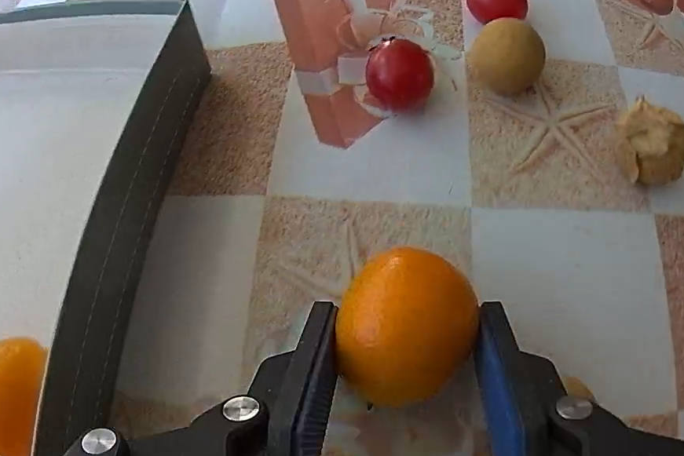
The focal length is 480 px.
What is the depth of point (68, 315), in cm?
9.2
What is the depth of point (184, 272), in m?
0.133
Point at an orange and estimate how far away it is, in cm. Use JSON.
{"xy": [406, 328], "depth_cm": 10.0}
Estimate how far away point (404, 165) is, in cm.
15.2
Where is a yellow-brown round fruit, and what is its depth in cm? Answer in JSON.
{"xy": [506, 59], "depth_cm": 15.1}
